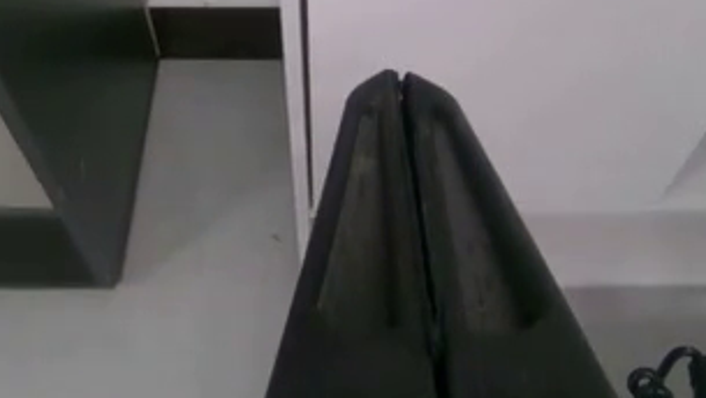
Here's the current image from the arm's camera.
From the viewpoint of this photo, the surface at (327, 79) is 402 millimeters away.
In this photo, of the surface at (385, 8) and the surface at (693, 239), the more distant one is the surface at (693, 239).
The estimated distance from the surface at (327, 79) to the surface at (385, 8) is 60 millimeters.
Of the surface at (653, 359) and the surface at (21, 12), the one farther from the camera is the surface at (653, 359).
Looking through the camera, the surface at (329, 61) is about 389 millimeters away.
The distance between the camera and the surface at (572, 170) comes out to 482 millimeters.
